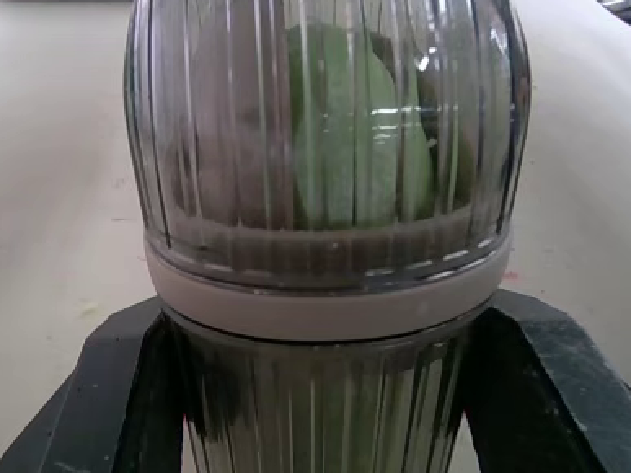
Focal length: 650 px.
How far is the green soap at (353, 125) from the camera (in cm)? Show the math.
Actual span ≈ 1.2 cm
Edge pixels: (293, 128), (419, 122)
Apparent span = √((419 - 293)² + (128 - 122)²) = 126 px
Distance = focal length × actual span / apparent span = 650 × 1.2 / 126 = 6.2 cm
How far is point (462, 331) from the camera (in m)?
0.074
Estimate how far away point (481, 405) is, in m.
0.083
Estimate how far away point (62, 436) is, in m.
0.062
